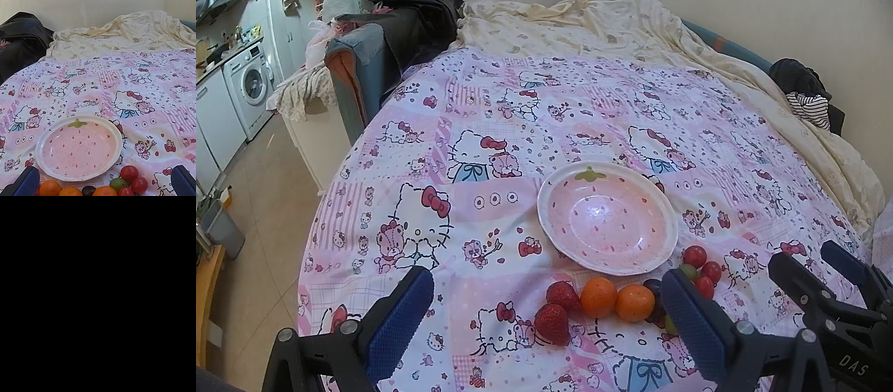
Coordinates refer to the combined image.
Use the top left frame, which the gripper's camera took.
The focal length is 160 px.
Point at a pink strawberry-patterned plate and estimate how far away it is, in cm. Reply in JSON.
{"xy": [50, 168], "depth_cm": 31.2}
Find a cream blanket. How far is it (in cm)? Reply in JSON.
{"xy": [138, 30], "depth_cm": 124.2}
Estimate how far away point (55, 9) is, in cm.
128.1
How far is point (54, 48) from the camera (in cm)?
110.6
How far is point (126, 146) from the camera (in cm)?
36.0
